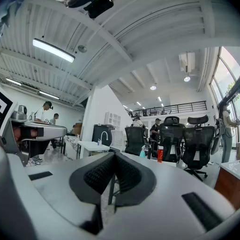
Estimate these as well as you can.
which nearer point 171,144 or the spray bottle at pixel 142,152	The spray bottle at pixel 142,152.
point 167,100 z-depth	5.37 meters.
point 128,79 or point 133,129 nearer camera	Point 133,129.
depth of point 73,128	2.80 meters.
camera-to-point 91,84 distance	2.52 meters.
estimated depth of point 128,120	5.18 meters.
